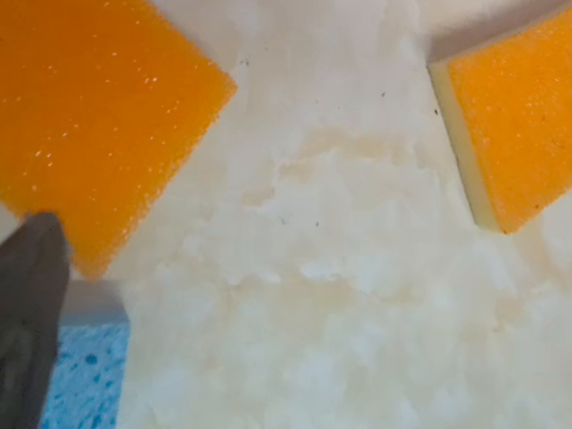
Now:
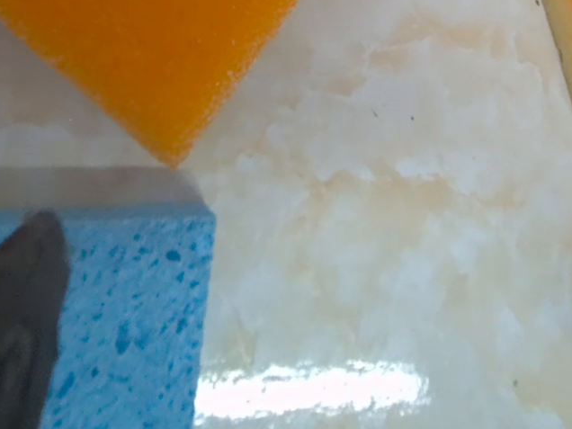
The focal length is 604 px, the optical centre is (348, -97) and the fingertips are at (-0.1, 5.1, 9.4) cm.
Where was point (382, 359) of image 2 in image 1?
out of view
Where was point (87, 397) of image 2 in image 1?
out of view
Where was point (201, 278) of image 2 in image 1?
[115, 378]
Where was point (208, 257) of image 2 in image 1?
[122, 359]
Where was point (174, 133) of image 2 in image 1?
[96, 250]
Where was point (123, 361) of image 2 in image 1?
out of view
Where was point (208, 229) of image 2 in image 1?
[123, 334]
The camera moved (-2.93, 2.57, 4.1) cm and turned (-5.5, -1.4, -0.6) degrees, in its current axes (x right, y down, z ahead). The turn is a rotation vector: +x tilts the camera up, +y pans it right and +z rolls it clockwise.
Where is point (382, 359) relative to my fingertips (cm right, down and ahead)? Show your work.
Match in image 1: out of view, so can't triangulate
Depth ≈ 18.5 cm
Right of the camera ≈ 1.0 cm
Down from the camera ≈ 13.1 cm
From the fingertips = (right, down, depth) - fingertips = (1.0, 13.1, 18.5) - (-0.1, 5.1, 9.4) = (1.1, 8.0, 9.1) cm
Would closing now pinch that exact spot? no
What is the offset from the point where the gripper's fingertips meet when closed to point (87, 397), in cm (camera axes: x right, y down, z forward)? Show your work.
Match in image 1: out of view, so can't triangulate
Depth ≈ 13.7 cm
Right of the camera ≈ -5.9 cm
Down from the camera ≈ 10.5 cm
From the fingertips = (right, down, depth) - fingertips = (-5.9, 10.5, 13.7) - (-0.1, 5.1, 9.4) = (-5.8, 5.4, 4.3) cm
Would closing now pinch that exact spot? no
